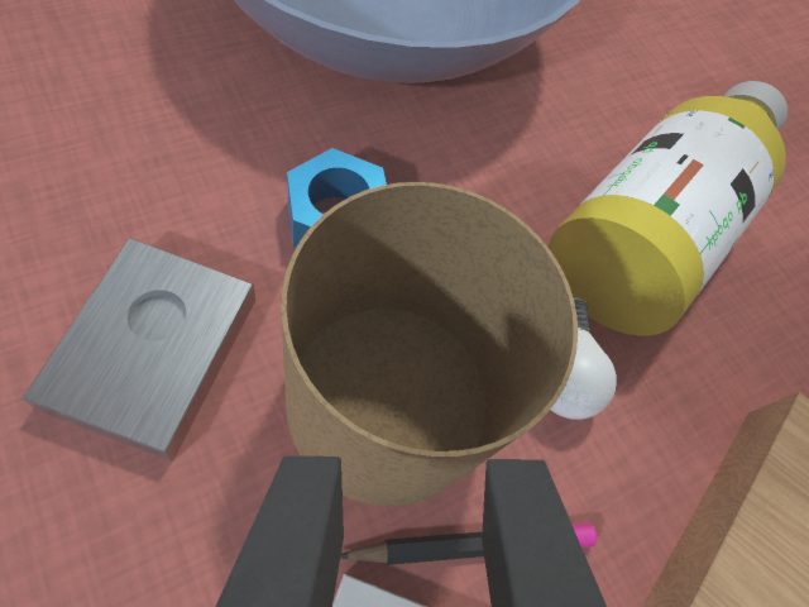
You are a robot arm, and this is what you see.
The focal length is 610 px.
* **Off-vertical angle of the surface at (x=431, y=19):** 90°
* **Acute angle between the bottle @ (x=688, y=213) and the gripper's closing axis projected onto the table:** 49°
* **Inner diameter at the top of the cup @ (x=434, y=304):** 73mm
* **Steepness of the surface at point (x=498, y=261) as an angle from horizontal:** 90°
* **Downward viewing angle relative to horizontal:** 63°
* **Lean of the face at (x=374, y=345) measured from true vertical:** 90°
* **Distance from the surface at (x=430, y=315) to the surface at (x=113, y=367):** 114mm
